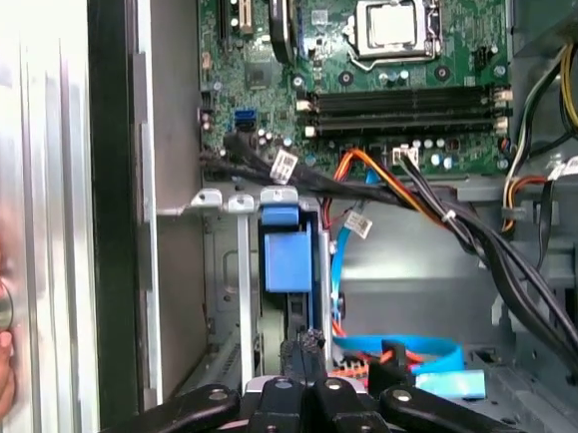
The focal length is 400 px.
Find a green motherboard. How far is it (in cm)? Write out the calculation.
Position in the image: (244, 77)
Opposite edges: (200, 66), (508, 66)
Apparent size = 508 - 200 = 308 px
Physical size ≈ 24.3 cm
Depth = focal length × physical size / apparent size = 400 × 24.3 / 308 = 31.6 cm
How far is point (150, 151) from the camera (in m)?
0.176
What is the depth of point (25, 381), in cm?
36.2
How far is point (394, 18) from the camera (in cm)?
30.8
